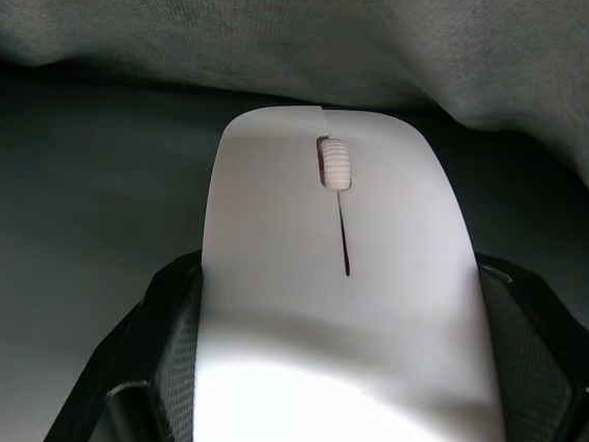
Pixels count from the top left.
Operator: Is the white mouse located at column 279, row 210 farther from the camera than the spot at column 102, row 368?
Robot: yes
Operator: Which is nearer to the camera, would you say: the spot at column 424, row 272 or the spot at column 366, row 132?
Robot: The spot at column 424, row 272, I think.
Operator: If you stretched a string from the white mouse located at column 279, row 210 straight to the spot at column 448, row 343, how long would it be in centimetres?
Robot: 4.3 cm
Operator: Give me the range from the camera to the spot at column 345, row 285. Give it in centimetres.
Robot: About 8.0 cm.
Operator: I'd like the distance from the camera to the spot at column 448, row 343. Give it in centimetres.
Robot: That's 7.6 cm.
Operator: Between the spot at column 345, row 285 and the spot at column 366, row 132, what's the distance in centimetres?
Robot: I'd say 4.6 cm.
